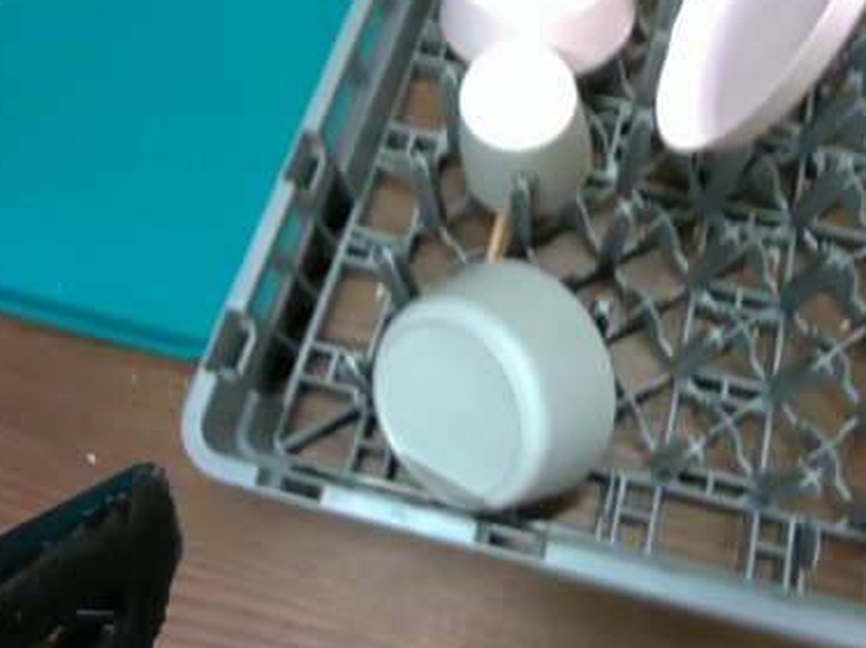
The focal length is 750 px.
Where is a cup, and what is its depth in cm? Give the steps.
Location: (496, 394)
Edge pixels: (433, 287), (556, 492)
Apparent span = sqrt((556 - 433)^2 + (492 - 287)^2) = 239 px
Physical span ≈ 10.1 cm
Distance from the camera = focal length * physical span / apparent span = 750 * 10.1 / 239 = 31.7 cm
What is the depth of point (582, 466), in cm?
33.6
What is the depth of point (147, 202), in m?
0.465
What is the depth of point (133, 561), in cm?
8.5
